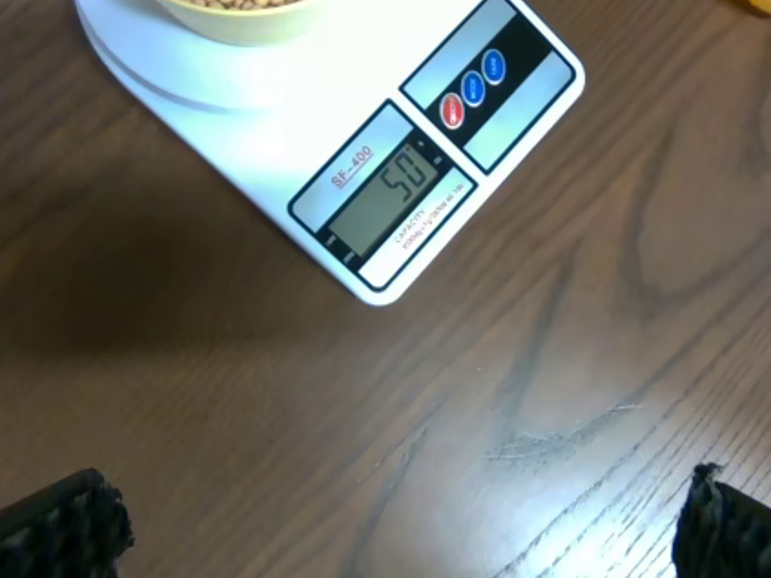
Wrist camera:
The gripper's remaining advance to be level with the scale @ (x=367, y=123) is 19.7 cm.
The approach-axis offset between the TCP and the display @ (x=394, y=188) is 18.7 cm.
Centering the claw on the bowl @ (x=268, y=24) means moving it 4.9 cm left and 6.9 cm up.
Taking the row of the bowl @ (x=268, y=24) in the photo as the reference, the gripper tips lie below it.
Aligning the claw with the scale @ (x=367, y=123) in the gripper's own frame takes 1.7 cm left and 3.0 cm up.
